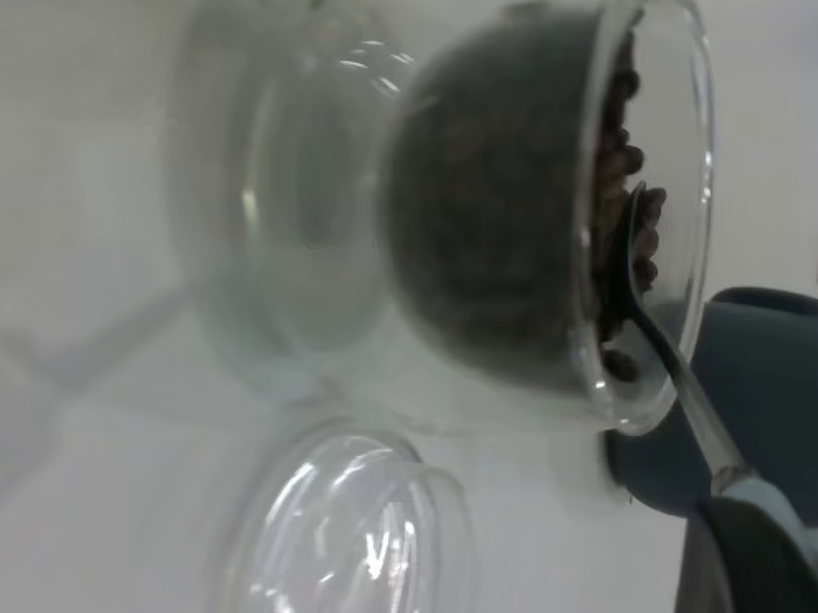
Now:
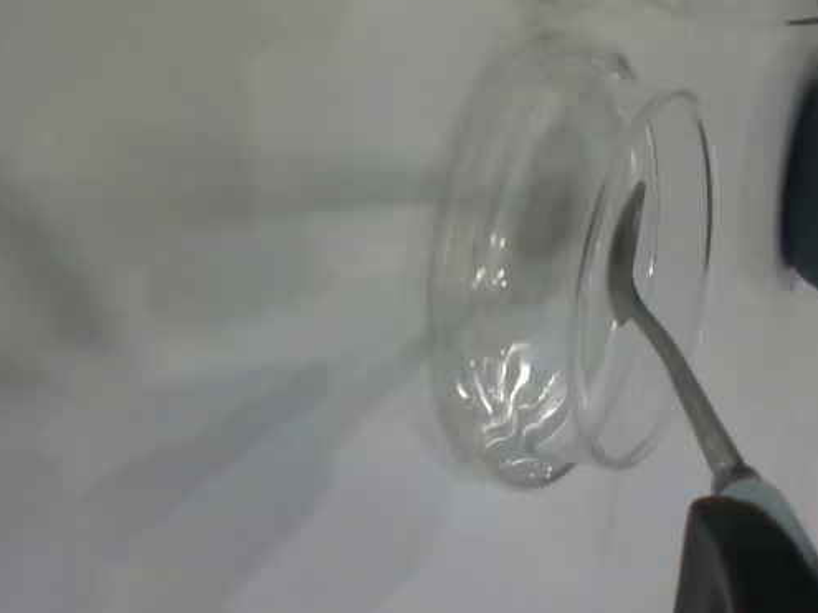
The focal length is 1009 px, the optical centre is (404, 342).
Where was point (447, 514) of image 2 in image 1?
out of view
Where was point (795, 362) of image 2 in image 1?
[643, 561]
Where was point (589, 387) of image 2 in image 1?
out of view
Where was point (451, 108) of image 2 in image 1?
[215, 515]
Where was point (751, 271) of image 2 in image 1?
[573, 507]
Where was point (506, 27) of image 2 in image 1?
[266, 433]
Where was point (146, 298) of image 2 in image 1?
out of view
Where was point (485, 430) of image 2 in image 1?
out of view
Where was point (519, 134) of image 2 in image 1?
[289, 507]
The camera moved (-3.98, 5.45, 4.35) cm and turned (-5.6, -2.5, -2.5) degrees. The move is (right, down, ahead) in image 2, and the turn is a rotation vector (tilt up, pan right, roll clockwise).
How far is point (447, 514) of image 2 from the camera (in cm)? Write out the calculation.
Same point in image 1: out of view, so can't triangulate
Depth ≈ 20.4 cm
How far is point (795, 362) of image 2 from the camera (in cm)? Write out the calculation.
Same point in image 1: (643, 561)
Lens distortion: small
Corrected for the turn = (643, 561) rotated by (5.6, 2.5, 2.5) degrees = (678, 472)
Disparity in x = 678 - 795 = -117 px
Pixels from centre = 678 - 404 = 274 px
Depth = (focal length * move right - pixels from centre * move ahead) / disparity = (1009 * (-3.98) - 274 * 4.35) / (-117) = (-4015.82 - 1191.9) / (-117) = -5207.72 / (-117) = 44.5 cm
